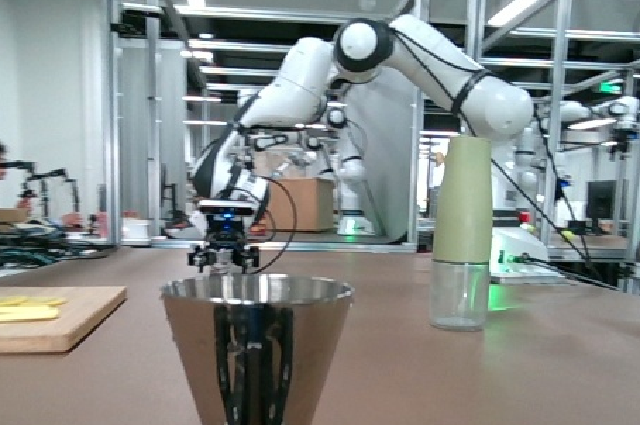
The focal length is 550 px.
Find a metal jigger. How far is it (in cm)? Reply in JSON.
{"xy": [254, 335], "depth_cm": 11.2}
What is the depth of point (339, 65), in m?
1.14
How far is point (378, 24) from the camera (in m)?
1.08
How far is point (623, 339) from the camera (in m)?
0.63
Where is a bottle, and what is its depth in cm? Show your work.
Location: (461, 254)
Edge pixels: (435, 231), (491, 234)
Size in the image = sqrt((491 - 435)**2 + (234 - 231)**2) = 56 px
Actual size ~ 6.6 cm
Depth = focal length * actual size / size in the image = 550 * 6.6 / 56 = 64.8 cm
